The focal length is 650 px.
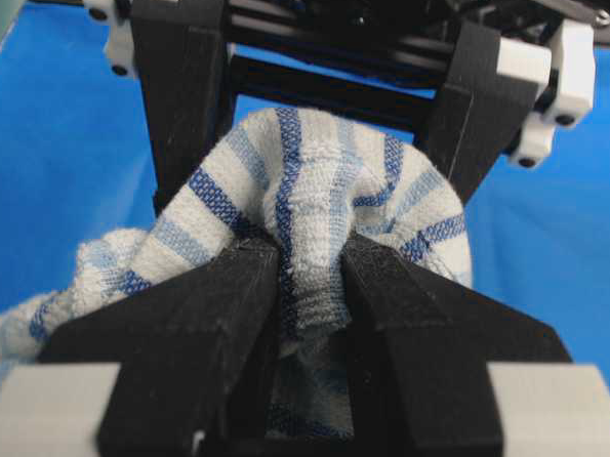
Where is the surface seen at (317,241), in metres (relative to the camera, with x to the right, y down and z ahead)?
(0.002, 0.002, 0.127)

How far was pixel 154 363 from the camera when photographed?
3.45 inches

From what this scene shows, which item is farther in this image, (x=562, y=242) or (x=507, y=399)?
(x=562, y=242)

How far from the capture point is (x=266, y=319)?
12.5 cm

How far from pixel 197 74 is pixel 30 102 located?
0.446m

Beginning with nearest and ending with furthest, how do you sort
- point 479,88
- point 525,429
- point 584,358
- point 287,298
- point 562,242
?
point 525,429, point 287,298, point 479,88, point 584,358, point 562,242

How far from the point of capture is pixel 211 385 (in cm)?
8.6

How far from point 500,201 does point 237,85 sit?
1.148 ft

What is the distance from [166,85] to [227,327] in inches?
3.69

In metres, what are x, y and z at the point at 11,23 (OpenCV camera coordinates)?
(-0.285, -0.200, 0.626)

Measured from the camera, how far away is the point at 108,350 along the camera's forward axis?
0.294 ft

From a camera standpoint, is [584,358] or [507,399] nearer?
[507,399]

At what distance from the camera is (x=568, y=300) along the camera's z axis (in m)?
0.447

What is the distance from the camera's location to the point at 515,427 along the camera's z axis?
0.236ft

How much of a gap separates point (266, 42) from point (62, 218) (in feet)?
1.147

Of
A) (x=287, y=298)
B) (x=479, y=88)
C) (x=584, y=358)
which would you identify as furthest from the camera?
(x=584, y=358)

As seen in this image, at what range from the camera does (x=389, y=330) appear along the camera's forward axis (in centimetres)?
9.3

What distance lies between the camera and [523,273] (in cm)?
46.1

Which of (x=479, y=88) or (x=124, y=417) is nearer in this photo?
(x=124, y=417)

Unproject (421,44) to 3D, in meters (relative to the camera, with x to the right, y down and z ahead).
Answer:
(0.031, -0.049, 0.173)

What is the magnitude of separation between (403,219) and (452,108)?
0.127ft

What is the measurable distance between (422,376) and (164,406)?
33mm

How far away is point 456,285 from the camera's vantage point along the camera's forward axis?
0.371 feet
